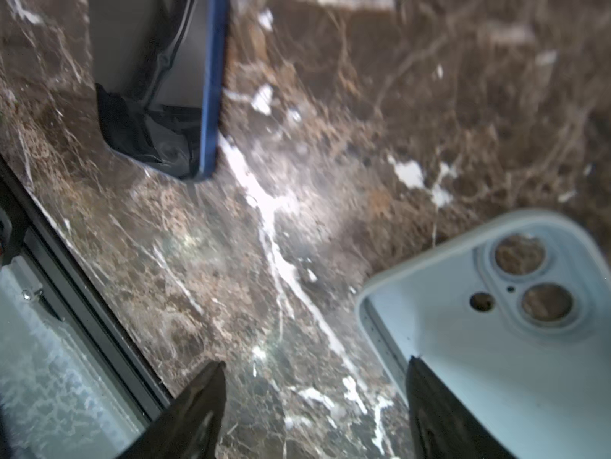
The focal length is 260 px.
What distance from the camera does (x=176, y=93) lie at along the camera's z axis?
0.360 feet

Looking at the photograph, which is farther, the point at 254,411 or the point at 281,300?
the point at 254,411

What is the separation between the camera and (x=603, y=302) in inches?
2.95

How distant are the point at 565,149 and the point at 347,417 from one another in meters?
0.137

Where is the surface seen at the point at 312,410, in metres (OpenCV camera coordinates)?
(0.004, 0.092, 0.139)

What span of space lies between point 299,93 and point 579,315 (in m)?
0.117

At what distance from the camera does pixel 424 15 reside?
75 mm

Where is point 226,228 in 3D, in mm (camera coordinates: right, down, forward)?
(-39, 0, 129)

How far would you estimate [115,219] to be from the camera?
0.539ft

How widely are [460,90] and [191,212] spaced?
126mm

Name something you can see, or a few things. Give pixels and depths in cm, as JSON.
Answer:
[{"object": "empty pale-blue phone case", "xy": [505, 377], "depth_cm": 9.3}]

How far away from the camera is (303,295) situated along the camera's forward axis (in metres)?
0.121

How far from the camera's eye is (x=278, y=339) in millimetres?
135

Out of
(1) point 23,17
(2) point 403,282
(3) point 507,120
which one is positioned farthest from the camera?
(1) point 23,17

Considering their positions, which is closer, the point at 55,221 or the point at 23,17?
the point at 23,17

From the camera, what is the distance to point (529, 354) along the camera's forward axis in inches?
3.45

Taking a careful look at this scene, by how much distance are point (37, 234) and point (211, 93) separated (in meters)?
0.210

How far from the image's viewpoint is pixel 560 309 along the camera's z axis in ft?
0.263
